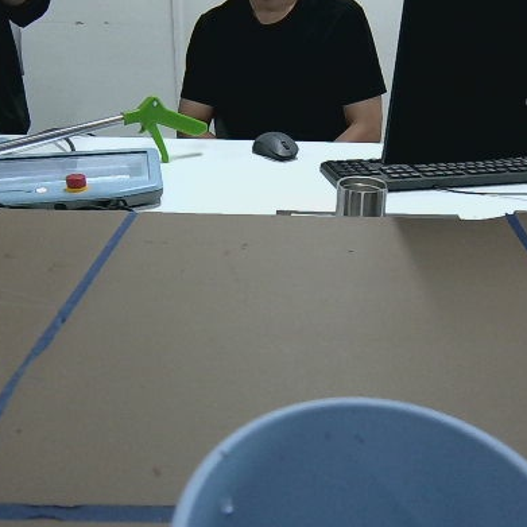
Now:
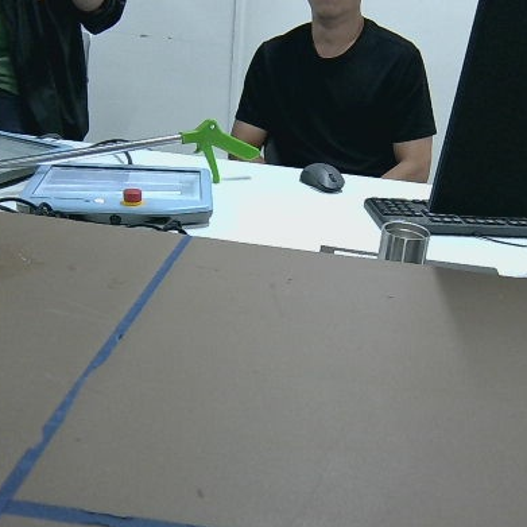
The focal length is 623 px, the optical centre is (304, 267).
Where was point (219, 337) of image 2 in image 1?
[170, 309]
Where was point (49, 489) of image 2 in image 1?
out of view
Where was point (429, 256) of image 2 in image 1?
[388, 209]
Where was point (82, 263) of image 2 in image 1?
[19, 250]
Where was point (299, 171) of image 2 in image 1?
[251, 143]
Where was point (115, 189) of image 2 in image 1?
[57, 177]
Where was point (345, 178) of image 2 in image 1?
[299, 145]
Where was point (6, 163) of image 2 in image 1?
out of view
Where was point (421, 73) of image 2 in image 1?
[365, 31]
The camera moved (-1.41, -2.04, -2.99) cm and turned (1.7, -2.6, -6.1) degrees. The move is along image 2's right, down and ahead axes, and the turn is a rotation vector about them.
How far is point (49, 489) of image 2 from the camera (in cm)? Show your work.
Same point in image 1: out of view, so can't triangulate
Depth ≈ 34.7 cm
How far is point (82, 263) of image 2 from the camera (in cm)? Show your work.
Same point in image 1: (19, 250)
Lens distortion: small
Corrected for the turn = (19, 250) rotated by (-1.7, 2.6, 6.1) degrees = (55, 241)
Shift in x = 55 - 82 = -27 px
Pixels from centre = 55 - 304 = -249 px
Depth = (focal length · move right - pixels from centre · move ahead) / shift = (623 · (-1.41) - (-249) · (-2.99)) / (-27) = (-878.43 - 744.51) / (-27) = -1622.94 / (-27) = 60.1 cm
